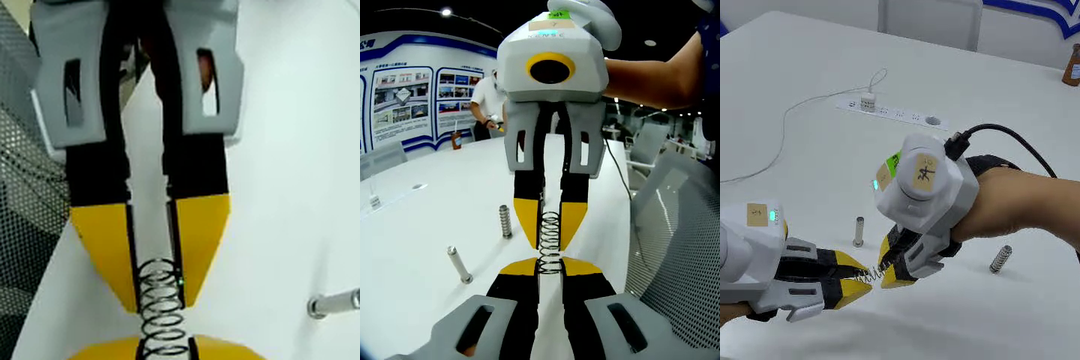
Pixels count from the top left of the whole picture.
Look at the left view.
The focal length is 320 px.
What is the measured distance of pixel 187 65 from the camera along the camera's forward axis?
0.111 m

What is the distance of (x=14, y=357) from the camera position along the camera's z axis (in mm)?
171

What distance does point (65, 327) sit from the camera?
18.3cm

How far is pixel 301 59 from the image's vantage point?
0.980 feet

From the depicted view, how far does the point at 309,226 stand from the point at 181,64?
0.162 metres

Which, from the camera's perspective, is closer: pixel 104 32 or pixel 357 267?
pixel 104 32

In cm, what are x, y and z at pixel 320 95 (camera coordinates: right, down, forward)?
(13.5, -8.1, 27.7)

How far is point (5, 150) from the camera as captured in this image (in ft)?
0.659

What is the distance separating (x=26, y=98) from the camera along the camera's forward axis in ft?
0.636

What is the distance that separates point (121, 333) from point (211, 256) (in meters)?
0.110

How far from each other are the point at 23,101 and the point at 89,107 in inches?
4.60

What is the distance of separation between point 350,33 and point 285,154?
0.228 meters

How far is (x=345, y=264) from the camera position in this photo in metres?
0.206

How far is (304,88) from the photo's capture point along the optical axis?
28.0cm

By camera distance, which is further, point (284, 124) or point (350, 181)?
point (284, 124)

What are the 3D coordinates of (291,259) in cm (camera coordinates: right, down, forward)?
(7.8, 5.5, 20.8)

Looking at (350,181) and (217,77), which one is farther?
(350,181)
